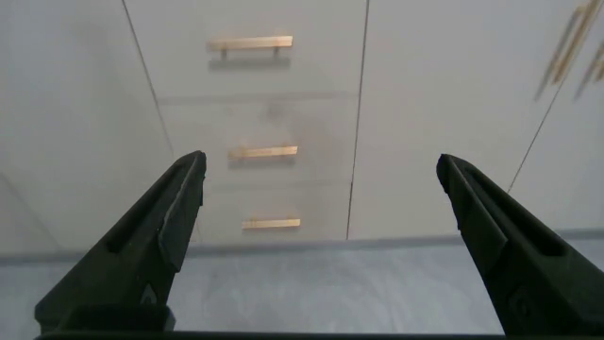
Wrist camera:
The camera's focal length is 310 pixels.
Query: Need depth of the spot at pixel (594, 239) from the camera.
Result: 0.966 m.
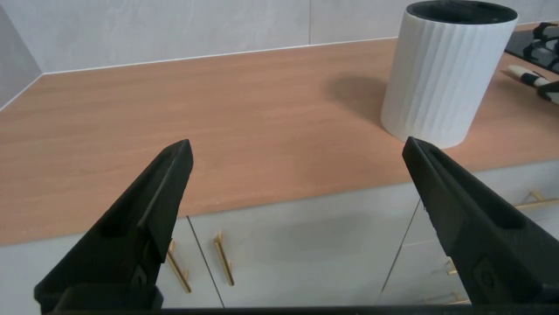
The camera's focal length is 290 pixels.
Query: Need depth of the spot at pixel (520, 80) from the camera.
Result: 0.649 m.
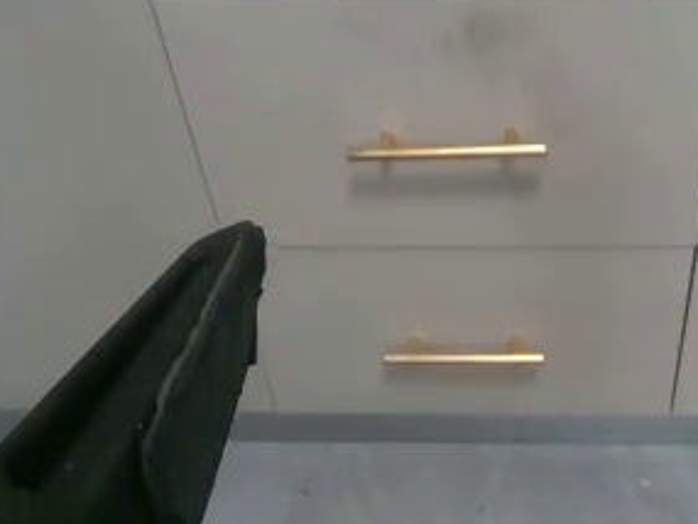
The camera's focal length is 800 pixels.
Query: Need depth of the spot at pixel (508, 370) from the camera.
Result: 0.790 m.
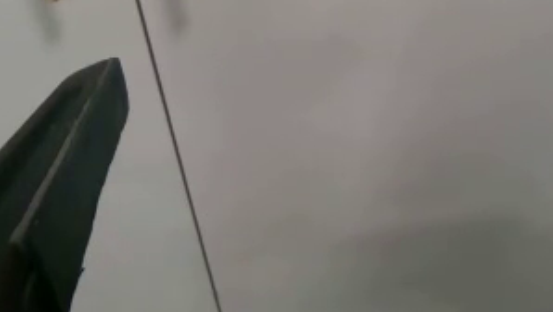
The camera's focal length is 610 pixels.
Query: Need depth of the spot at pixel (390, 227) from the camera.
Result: 0.546 m.
